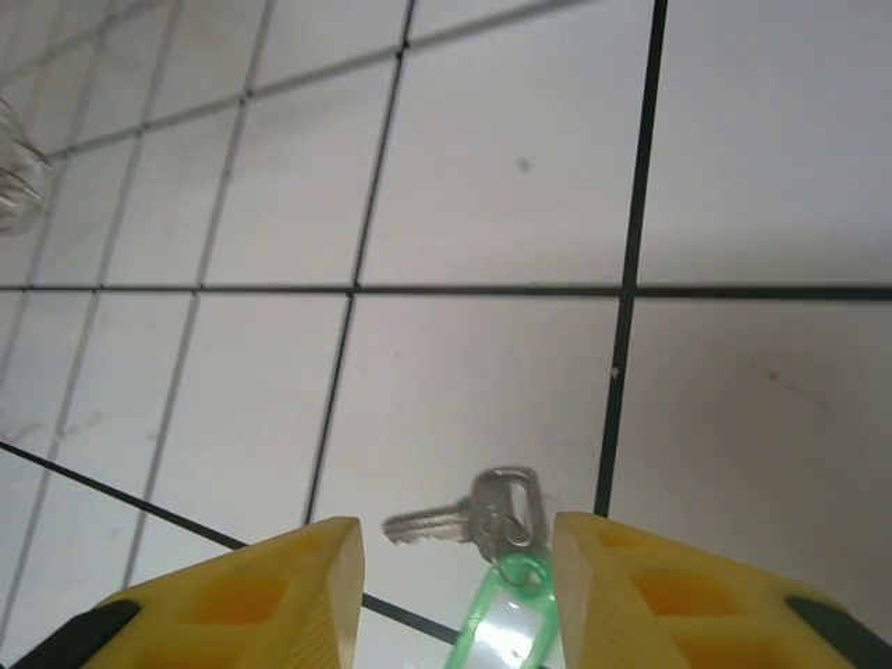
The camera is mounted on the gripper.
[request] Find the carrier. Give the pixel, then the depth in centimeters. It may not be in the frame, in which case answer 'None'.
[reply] None
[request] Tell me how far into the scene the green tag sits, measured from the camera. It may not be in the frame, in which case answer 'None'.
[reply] That's 14.4 cm.
